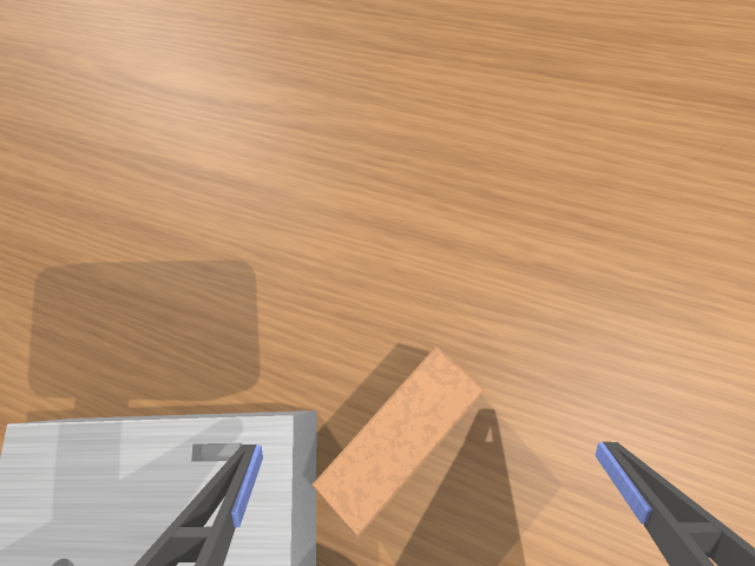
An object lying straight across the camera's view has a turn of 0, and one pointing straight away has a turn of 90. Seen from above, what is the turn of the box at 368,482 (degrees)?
47
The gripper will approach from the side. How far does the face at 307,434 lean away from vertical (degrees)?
0
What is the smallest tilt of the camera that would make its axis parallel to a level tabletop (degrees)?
73
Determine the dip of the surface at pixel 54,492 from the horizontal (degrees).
0
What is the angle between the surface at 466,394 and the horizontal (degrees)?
0
